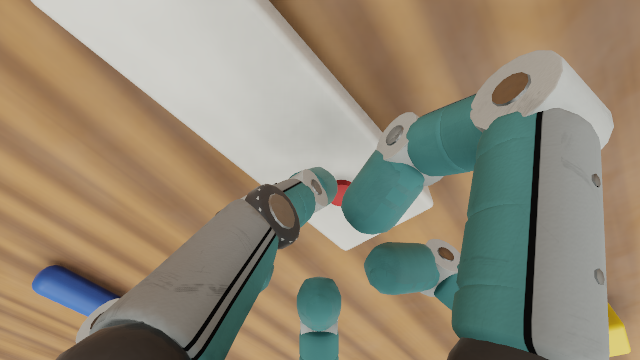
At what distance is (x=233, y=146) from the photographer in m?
0.160

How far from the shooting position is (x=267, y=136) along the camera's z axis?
15.5cm

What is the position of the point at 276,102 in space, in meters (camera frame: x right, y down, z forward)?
(-0.020, -0.035, 0.144)

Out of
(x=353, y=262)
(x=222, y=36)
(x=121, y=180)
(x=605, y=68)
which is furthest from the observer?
(x=353, y=262)

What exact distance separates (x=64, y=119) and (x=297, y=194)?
0.165 metres

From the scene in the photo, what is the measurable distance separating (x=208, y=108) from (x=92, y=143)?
96mm

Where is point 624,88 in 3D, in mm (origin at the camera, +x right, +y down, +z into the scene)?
(150, -45, 154)

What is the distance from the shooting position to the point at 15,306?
32.1 cm

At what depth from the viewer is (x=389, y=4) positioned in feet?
0.447

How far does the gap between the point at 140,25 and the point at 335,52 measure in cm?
8.3

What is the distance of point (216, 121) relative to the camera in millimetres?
151

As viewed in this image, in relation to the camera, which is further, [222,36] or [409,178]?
[222,36]

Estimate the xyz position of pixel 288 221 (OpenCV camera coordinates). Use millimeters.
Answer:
(-8, 11, 84)

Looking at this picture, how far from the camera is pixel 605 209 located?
0.204 m

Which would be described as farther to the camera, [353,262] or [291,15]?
[353,262]

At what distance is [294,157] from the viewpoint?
162mm

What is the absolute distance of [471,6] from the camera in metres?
0.135

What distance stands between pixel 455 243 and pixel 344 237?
9.0 centimetres

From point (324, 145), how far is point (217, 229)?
9.8 cm

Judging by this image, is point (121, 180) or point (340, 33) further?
point (121, 180)

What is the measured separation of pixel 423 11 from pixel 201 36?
0.095 metres

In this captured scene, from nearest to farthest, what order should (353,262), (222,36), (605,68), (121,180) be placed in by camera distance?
(222,36), (605,68), (121,180), (353,262)

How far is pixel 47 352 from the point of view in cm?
39.1
